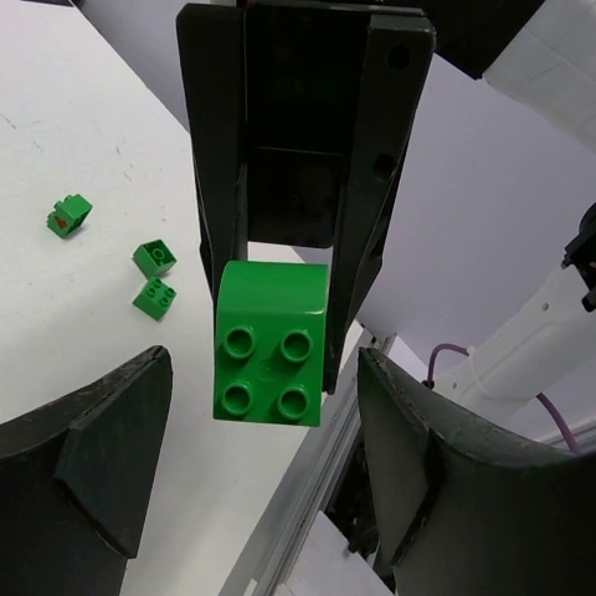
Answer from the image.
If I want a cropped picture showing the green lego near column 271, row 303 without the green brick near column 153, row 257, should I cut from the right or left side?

Left.

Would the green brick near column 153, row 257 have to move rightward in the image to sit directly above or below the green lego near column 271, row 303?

Yes.

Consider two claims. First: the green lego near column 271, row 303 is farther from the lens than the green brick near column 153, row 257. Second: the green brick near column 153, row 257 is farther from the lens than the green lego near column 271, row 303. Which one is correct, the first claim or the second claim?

The second claim.

